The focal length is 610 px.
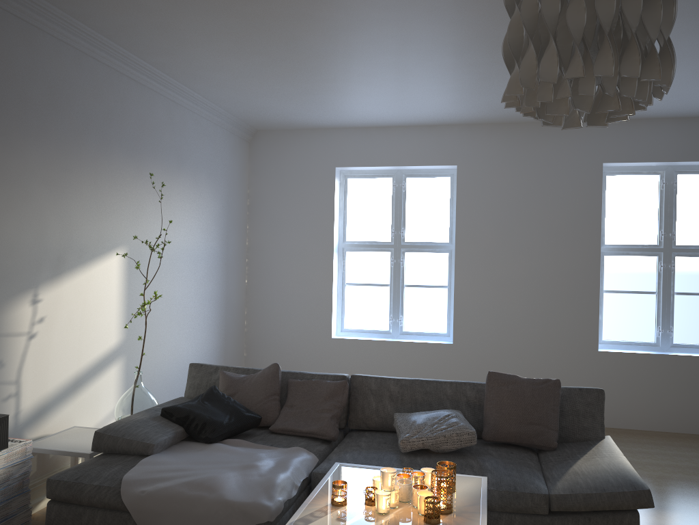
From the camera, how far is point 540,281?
5630 millimetres

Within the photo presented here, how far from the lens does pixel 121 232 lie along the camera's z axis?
13.6 feet

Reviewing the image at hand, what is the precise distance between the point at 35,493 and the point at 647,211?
5.38 metres

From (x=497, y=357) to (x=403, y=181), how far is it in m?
1.97

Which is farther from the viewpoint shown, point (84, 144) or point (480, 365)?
point (480, 365)

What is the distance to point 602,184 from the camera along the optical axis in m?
5.51

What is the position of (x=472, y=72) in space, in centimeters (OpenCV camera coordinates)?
(86, -140, 427)

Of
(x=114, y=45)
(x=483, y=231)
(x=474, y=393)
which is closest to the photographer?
(x=474, y=393)

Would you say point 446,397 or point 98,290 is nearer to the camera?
point 446,397

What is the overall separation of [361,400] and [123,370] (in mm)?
1728

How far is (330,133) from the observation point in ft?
20.0

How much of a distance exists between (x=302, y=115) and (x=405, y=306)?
7.02ft

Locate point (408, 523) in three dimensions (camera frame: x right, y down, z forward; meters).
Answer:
(0.21, 0.88, 2.11)

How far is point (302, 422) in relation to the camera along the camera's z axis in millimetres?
3501

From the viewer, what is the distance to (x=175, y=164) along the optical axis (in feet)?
15.8

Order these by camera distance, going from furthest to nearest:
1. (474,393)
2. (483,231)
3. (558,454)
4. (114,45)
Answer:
(483,231) > (114,45) > (474,393) > (558,454)

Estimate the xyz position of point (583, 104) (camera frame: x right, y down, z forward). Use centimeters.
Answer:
(49, -35, 126)

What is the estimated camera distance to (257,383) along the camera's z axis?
369cm

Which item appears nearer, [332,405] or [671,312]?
[332,405]

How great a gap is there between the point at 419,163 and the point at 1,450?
168 inches

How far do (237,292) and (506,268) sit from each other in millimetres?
2639

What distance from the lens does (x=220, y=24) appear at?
3522 mm

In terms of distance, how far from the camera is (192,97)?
4.94m
